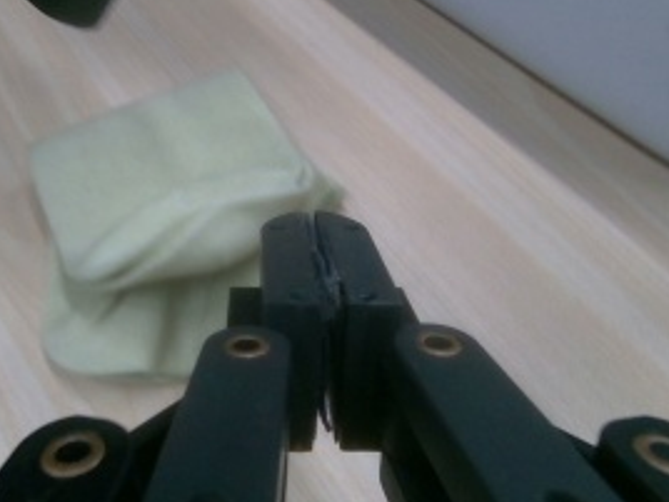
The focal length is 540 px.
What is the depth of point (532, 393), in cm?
14.7
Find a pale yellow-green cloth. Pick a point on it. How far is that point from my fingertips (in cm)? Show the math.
Where the fingertips would meet: at (301, 251), depth ~ 11.2 cm
Pale yellow-green cloth: at (156, 268), depth ~ 15.6 cm
Forward = object depth - fingertip depth = 15.6 - 11.2 = 4.4 cm
Right of the fingertips ~ -3.8 cm
Down from the fingertips ~ 0.8 cm
Distance = sqrt(forward**2 + right**2 + down**2) = sqrt(4.4**2 + (-3.8)**2 + 0.8**2) = 5.9 cm
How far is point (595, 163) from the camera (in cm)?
18.8
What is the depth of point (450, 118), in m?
0.20
